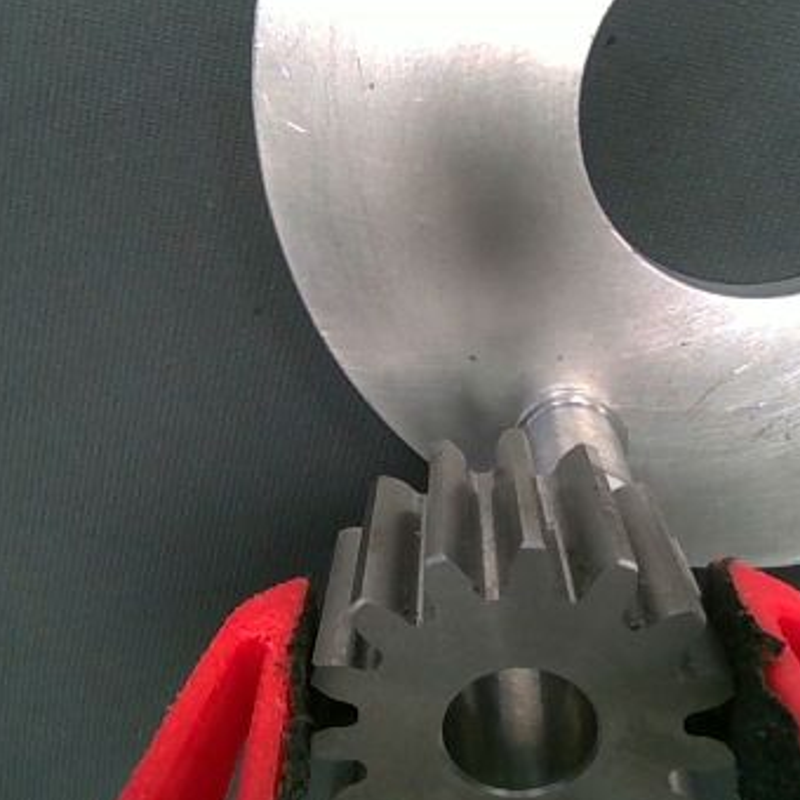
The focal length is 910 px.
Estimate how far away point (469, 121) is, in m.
0.12
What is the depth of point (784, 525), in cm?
13.9
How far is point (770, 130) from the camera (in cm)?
12.5
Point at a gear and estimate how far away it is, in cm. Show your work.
Position in the image: (514, 641)
Edges: (314, 660), (721, 660)
Size in the image = 721 - 314 = 407 px
Actual size ≈ 3.8 cm
Depth = focal length * actual size / size in the image = 910 * 3.8 / 407 = 8.5 cm
